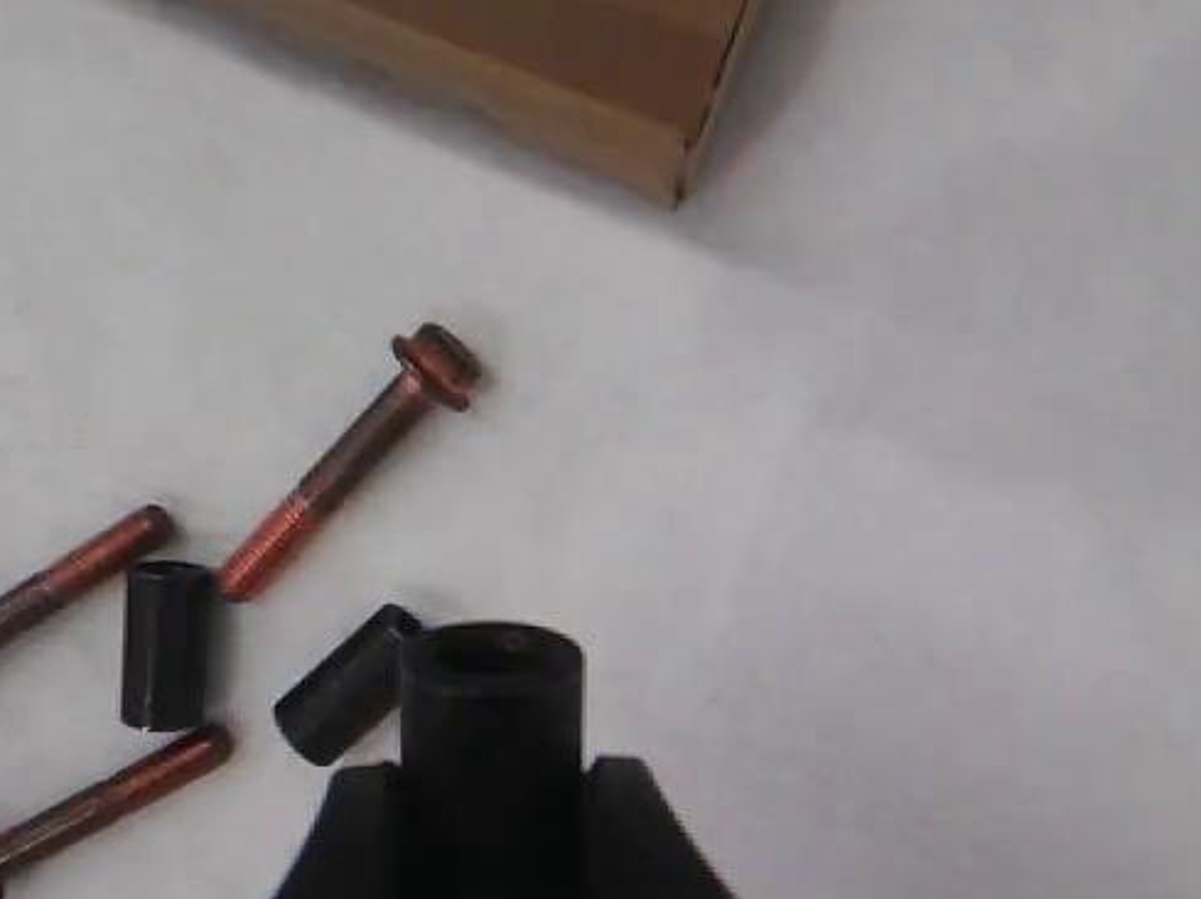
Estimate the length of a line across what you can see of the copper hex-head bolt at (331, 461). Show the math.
Real size ≈ 6.1 cm
Endpoints: (249, 536), (463, 344)
Apparent size = √((463 − 249)² + (536 − 344)²) = 288 px
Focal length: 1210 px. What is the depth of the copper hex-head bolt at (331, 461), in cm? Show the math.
Distance = focal length × real size ÷ apparent size = 1210 × 6.1 ÷ 288 = 25.6 cm
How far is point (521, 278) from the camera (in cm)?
24.9
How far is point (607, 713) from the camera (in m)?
0.256
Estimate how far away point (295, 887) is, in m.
0.093
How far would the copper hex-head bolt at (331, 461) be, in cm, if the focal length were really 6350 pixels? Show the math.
Distance = focal length × real size ÷ apparent size = 6350 × 6.1 ÷ 288 = 134.5 cm
